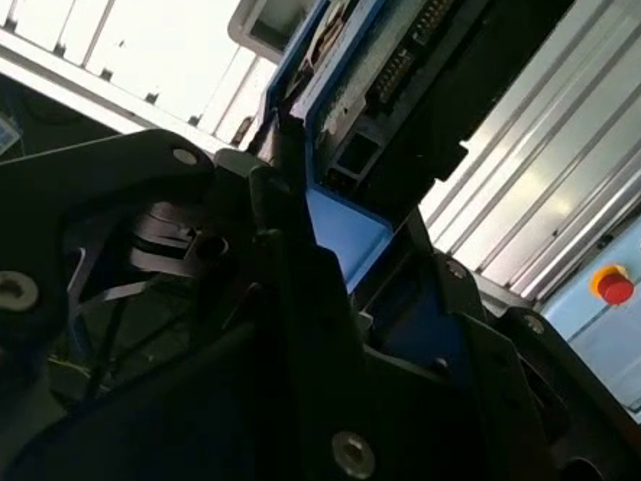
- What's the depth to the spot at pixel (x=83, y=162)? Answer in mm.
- 95 mm
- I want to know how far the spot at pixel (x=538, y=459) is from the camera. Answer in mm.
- 84 mm
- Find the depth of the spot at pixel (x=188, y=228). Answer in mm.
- 109 mm
